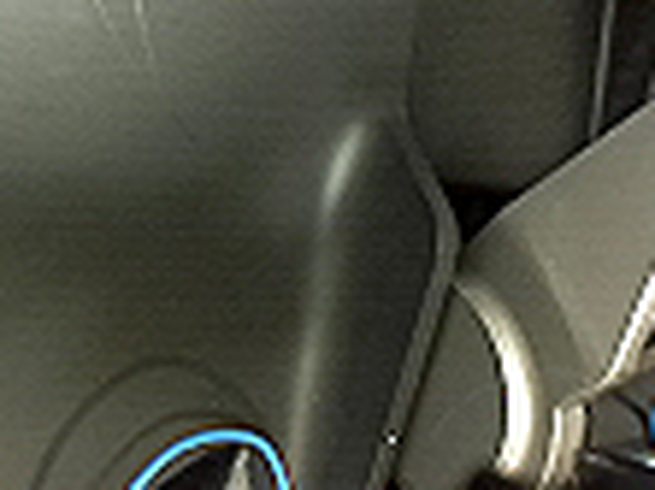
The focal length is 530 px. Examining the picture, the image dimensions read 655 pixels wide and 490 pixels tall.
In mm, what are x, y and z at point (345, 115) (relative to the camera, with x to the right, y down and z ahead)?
(7, -54, 222)

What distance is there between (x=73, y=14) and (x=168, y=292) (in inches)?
3.88

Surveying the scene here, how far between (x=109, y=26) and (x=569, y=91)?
0.284 m

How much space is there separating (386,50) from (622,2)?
211 mm

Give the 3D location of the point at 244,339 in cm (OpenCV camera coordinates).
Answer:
(-3.5, 4.0, 22.2)

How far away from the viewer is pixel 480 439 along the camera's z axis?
0.209 metres

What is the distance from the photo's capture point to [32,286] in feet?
0.567

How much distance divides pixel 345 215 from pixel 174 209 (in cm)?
7.2

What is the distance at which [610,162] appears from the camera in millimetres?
188

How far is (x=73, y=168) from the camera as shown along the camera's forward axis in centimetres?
17.2

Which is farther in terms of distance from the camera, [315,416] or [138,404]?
[315,416]

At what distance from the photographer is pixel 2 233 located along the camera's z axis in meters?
0.164

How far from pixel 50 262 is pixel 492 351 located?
0.536 ft

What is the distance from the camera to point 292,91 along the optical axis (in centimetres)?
20.7

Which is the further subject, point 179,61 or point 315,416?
point 315,416

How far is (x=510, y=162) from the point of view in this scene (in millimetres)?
328

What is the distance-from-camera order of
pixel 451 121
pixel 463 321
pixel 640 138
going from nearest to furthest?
pixel 640 138
pixel 463 321
pixel 451 121

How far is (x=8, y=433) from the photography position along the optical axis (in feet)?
0.579

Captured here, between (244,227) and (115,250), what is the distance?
0.165 ft

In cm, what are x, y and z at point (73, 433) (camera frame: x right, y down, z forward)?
(-9.5, 7.0, 19.1)

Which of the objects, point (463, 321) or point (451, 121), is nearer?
point (463, 321)

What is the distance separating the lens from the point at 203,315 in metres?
0.210

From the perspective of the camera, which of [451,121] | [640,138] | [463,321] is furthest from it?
[451,121]
